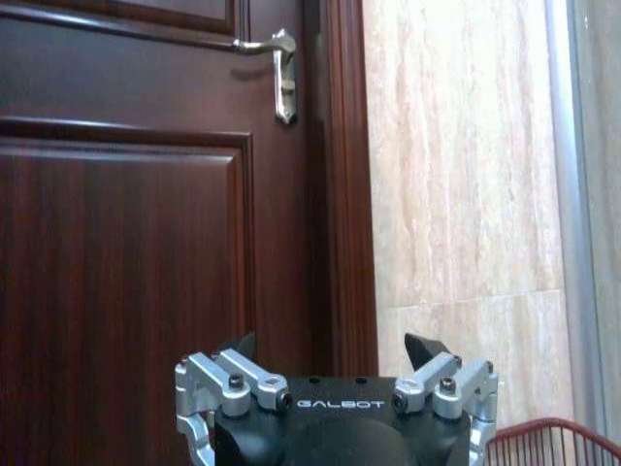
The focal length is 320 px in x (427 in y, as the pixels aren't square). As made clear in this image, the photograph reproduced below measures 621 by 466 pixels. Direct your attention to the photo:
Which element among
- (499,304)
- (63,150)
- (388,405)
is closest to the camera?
(388,405)

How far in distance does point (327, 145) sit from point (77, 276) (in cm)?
44.6

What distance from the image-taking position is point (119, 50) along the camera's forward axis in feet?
1.789

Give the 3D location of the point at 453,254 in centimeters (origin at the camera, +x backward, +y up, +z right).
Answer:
(-61.6, -2.7, 26.7)

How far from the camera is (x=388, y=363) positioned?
563 millimetres

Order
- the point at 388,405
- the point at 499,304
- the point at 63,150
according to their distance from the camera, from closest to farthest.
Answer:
the point at 388,405 → the point at 63,150 → the point at 499,304

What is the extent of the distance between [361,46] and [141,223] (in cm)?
45.0

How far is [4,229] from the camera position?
48.5 centimetres

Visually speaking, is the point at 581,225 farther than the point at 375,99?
Yes

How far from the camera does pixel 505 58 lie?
0.686 meters

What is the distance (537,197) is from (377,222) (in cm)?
39.2

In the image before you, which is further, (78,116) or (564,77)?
(564,77)

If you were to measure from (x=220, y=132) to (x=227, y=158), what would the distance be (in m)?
0.038

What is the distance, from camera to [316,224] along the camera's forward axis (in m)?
0.596

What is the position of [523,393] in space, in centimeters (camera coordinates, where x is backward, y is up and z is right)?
(-64.8, -24.2, 42.5)

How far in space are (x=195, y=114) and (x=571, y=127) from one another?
0.792 meters

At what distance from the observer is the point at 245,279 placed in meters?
0.595

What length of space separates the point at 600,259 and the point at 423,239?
1.405 feet

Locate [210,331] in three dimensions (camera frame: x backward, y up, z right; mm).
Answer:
(-574, -129, -192)

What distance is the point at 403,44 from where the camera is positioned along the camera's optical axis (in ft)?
1.998

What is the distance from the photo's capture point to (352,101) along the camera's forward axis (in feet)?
1.803

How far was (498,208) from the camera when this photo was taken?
65.5 cm

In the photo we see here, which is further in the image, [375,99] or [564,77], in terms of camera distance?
[564,77]
